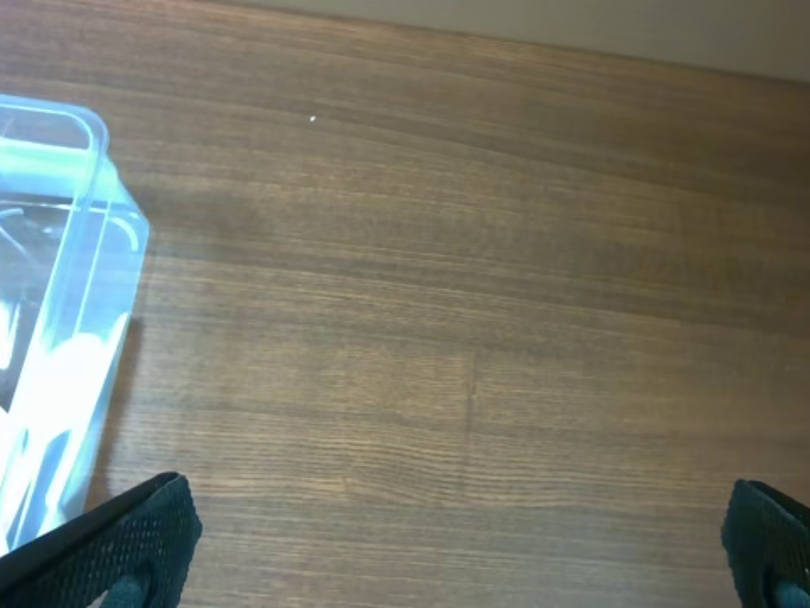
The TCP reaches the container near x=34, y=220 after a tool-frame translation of 28.6 cm left, 3.0 cm down and 27.9 cm forward.
